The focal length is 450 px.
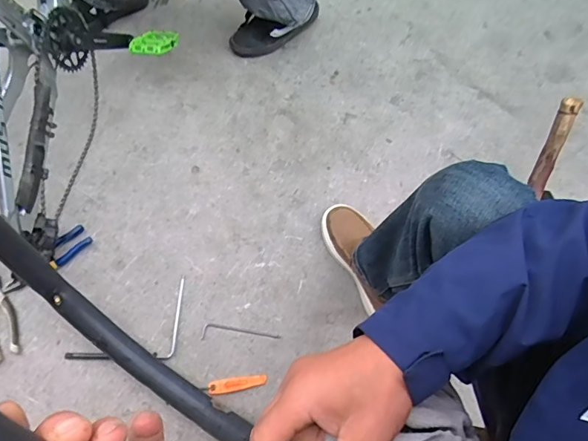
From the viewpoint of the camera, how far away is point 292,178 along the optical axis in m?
1.020

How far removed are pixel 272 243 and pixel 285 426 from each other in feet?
2.151

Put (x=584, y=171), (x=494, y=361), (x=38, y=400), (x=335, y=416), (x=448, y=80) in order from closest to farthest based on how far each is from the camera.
(x=335, y=416), (x=494, y=361), (x=38, y=400), (x=584, y=171), (x=448, y=80)

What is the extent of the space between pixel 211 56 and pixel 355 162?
0.482 m

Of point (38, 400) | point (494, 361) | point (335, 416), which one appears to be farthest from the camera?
point (38, 400)

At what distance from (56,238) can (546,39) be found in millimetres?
1217

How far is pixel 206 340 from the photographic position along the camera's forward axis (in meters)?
0.892

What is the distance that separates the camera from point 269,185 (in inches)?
39.74

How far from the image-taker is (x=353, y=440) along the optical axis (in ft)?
1.015

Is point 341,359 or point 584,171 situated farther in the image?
point 584,171

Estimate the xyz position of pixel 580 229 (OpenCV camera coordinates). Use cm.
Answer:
(22.4, 0.7, 34.9)

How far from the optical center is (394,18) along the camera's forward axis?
118.1cm

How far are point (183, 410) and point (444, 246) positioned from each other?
56.9 cm

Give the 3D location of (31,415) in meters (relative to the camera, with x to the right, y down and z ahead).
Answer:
(-0.501, 0.372, 0.858)

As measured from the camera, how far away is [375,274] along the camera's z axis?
0.756m

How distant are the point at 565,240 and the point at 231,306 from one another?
0.681m

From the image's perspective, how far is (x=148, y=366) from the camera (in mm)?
813

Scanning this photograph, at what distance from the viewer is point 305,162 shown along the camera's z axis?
1057 mm

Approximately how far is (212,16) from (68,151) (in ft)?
1.662

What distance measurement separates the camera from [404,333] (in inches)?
13.05

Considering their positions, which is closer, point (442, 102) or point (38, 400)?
point (38, 400)

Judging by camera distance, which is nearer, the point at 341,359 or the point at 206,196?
the point at 341,359

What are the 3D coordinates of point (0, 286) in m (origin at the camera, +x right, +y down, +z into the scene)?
(-0.598, 0.135, 0.911)
